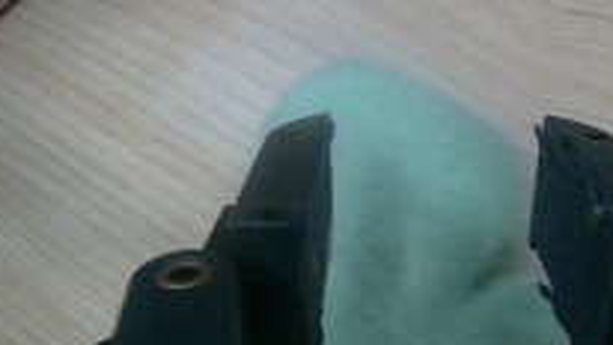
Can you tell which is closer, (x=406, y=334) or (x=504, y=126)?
(x=406, y=334)

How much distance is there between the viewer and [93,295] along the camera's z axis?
17.3cm

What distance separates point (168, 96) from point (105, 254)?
0.164 feet

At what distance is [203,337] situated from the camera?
0.196 ft

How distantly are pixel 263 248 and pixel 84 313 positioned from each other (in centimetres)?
11.5

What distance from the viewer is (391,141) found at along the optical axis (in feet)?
0.492

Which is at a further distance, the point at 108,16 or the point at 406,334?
the point at 108,16

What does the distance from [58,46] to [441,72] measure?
0.123 m

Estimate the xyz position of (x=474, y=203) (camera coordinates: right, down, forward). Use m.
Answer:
(0.036, 0.007, 0.137)

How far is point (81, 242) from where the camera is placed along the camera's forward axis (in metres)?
0.181

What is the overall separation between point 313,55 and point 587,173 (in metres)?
0.127

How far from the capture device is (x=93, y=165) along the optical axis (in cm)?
19.2

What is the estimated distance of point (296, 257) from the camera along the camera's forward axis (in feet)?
0.237

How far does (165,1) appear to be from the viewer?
0.216 m

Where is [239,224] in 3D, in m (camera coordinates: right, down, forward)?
(-0.007, 0.006, 0.073)

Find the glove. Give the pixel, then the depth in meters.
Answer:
[427,292], 0.130 meters

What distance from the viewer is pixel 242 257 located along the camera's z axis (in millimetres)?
73

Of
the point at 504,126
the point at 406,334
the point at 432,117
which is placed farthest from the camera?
the point at 504,126
